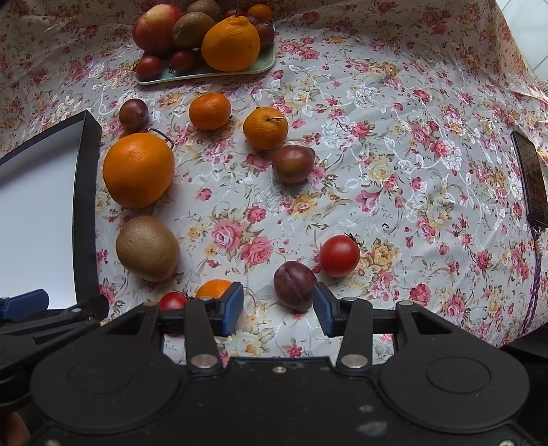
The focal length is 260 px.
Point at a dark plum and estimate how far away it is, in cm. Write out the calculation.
Location: (295, 285)
Opposite edges: (289, 308), (298, 262)
Apparent size = √((298 − 289)² + (308 − 262)²) = 47 px
Real size ≈ 3.7 cm
Depth = focal length × real size / apparent size = 260 × 3.7 / 47 = 20.5 cm
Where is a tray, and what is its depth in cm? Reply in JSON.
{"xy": [263, 62], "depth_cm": 26.2}
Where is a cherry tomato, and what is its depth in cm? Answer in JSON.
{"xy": [340, 256], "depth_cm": 19.8}
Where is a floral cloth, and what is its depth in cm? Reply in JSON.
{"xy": [394, 144], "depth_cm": 25.2}
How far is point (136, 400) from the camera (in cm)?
3.8
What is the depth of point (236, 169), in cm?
23.5
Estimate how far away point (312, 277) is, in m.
0.19
